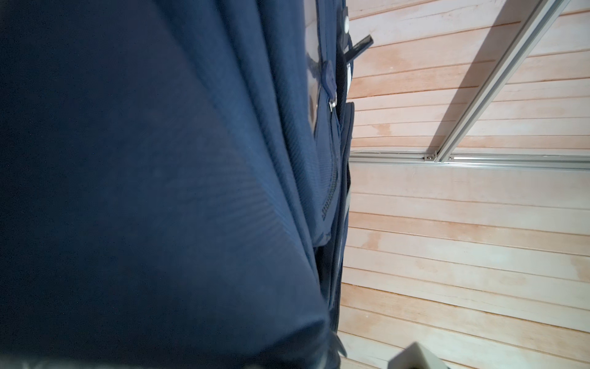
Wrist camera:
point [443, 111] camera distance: 23 inches
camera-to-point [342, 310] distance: 28 inches
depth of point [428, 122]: 25 inches
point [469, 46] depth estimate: 17 inches
